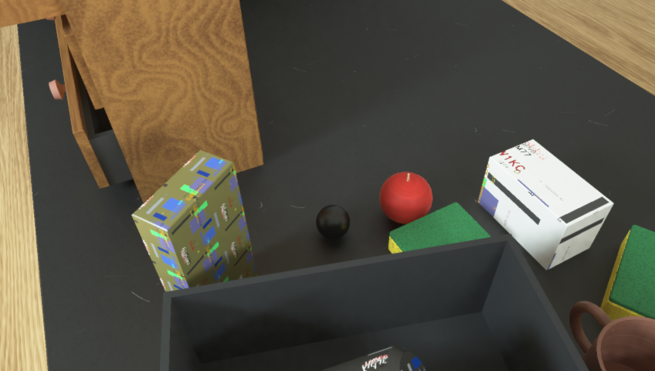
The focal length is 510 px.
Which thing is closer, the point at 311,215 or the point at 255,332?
the point at 255,332

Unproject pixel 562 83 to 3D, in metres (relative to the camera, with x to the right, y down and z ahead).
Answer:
(0.373, -0.162, 0.814)

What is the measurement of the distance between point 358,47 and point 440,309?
542 millimetres

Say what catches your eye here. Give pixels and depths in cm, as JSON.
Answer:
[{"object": "mug", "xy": [618, 342], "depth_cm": 46.3}, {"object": "box", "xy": [542, 203], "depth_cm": 53.4}, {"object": "ball", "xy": [333, 222], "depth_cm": 57.7}]

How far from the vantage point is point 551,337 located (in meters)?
0.395

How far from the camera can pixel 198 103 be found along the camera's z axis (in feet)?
1.944

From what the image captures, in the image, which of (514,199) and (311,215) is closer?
(514,199)

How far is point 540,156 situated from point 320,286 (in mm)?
310

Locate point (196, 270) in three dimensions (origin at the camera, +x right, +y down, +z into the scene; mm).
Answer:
(-114, 74, 446)

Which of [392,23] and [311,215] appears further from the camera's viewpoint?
[392,23]

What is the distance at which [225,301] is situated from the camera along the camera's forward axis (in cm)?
43.1

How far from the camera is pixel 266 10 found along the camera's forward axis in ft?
3.320

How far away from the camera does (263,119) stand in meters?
0.768

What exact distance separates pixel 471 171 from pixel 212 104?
0.343m

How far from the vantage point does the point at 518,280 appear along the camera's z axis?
0.435 meters

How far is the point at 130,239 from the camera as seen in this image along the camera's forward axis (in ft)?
2.004

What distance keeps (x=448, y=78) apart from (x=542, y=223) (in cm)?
36.0

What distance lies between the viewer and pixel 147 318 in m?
0.536
